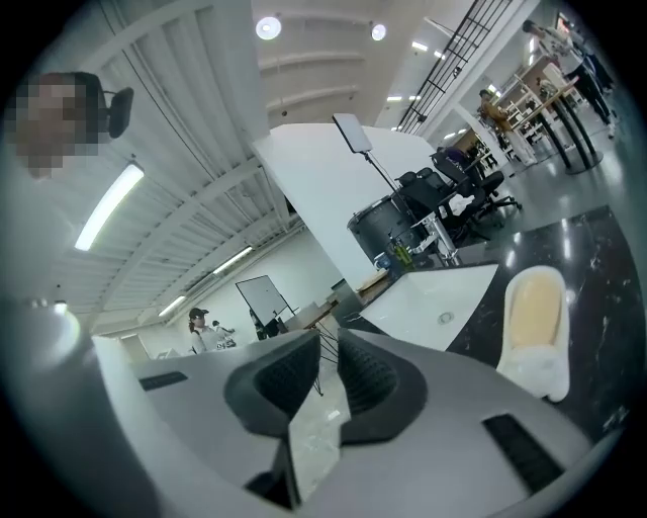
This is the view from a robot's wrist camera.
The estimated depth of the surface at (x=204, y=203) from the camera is 1.83 m.
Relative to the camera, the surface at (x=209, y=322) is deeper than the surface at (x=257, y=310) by 1.38 m.
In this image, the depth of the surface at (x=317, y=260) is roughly 5.21 m.
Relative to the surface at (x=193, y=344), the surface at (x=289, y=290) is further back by 3.42 m.
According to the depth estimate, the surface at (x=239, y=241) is 3.71 m from the camera.
